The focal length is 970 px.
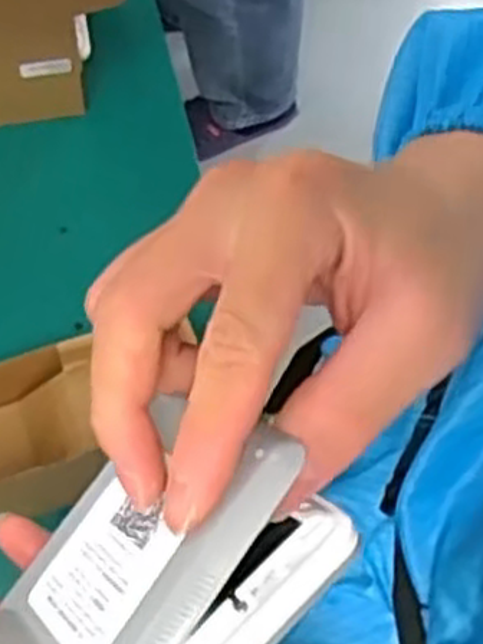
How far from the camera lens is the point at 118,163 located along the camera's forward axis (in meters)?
0.81

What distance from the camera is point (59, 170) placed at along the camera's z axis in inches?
31.40

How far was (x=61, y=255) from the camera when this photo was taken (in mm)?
775

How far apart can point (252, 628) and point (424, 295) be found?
0.333 feet

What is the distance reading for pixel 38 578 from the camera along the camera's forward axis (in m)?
0.31

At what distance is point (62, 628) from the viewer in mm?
282

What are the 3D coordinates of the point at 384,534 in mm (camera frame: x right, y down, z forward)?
(63, 94, 471)

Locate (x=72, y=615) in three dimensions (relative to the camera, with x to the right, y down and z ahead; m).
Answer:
(-0.048, 0.081, 0.283)

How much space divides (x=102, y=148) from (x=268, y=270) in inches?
22.47

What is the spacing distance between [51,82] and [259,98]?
2.892 ft

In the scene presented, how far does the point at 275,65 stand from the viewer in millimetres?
1499

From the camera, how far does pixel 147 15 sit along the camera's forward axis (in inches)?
33.56

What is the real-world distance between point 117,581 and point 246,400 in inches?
2.49

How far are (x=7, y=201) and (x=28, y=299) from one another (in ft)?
0.28

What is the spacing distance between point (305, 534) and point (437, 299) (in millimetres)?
75

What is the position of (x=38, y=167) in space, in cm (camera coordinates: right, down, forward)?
(-17.0, -12.8, 79.2)

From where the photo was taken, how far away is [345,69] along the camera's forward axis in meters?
1.88

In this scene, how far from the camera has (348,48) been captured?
1871mm
